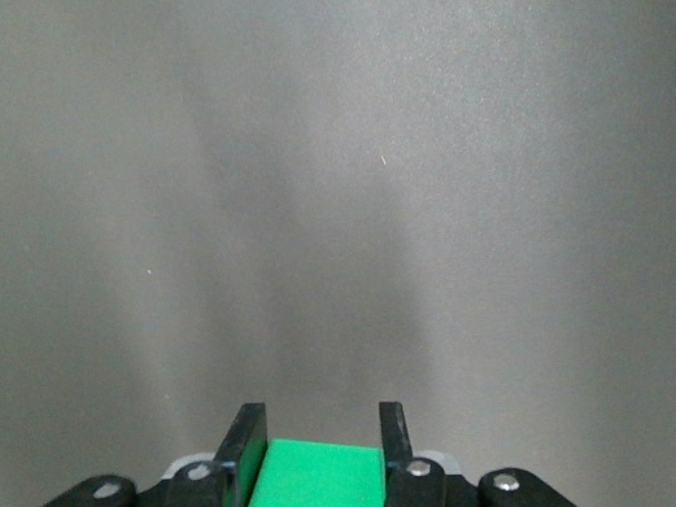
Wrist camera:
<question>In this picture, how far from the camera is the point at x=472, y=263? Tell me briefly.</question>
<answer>About 27 cm from the camera.</answer>
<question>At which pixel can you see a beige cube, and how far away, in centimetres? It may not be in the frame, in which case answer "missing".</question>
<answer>missing</answer>
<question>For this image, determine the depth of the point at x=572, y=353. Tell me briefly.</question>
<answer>That's 27 cm.</answer>
